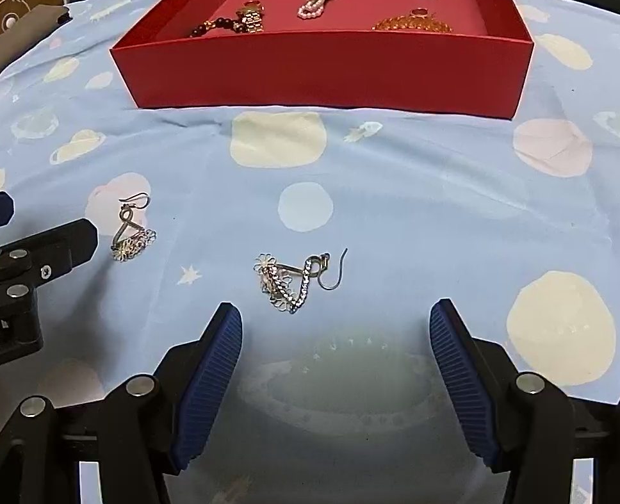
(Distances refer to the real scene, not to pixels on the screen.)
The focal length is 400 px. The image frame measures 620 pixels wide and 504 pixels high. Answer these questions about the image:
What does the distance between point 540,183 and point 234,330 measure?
0.151 metres

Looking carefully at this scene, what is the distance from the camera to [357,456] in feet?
0.395

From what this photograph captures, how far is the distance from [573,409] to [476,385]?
0.024 metres

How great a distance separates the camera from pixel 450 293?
5.71 inches

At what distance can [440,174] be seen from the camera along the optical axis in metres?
0.174

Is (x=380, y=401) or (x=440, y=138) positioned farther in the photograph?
(x=440, y=138)

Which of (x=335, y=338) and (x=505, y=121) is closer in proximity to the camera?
(x=335, y=338)

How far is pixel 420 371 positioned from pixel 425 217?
67mm

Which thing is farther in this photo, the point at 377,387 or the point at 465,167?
the point at 465,167

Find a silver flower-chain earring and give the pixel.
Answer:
(296, 277)

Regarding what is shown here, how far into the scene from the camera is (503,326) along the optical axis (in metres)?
0.134

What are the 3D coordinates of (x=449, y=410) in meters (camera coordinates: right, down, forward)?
(0.047, 0.056, 0.123)

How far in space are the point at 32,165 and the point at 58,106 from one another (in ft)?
0.234

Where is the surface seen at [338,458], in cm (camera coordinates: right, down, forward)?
(0.9, 7.1, 12.1)

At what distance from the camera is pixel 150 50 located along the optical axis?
0.630 feet

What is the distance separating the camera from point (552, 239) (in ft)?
0.487

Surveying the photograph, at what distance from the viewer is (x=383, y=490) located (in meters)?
0.113

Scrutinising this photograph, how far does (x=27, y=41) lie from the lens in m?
0.375
